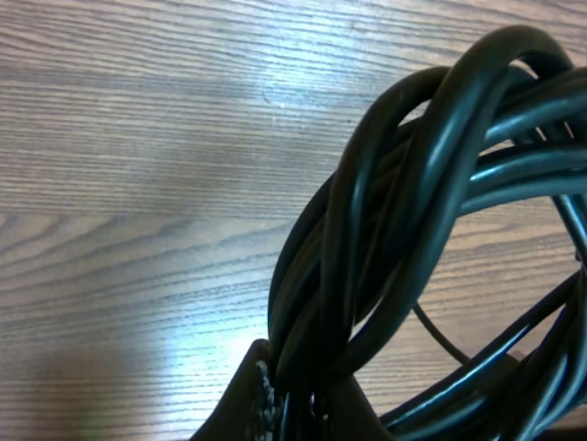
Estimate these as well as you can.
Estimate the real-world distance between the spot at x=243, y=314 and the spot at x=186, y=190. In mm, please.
Roughly 101 mm
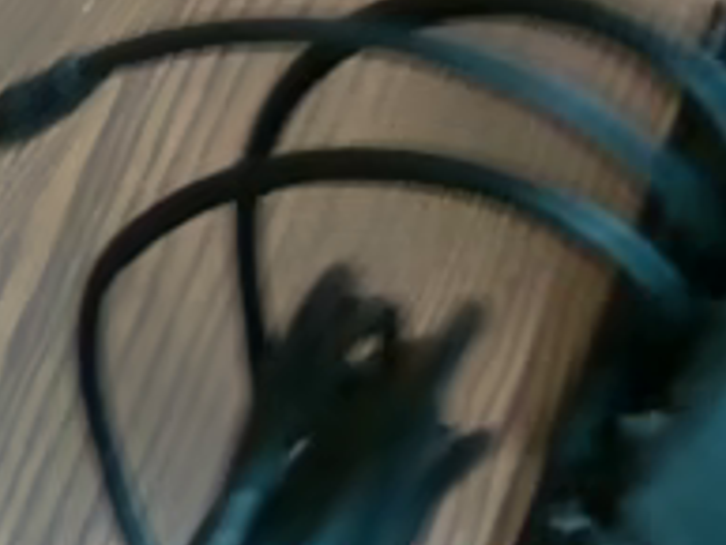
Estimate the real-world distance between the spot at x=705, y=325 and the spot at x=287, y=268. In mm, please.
Roughly 282 mm
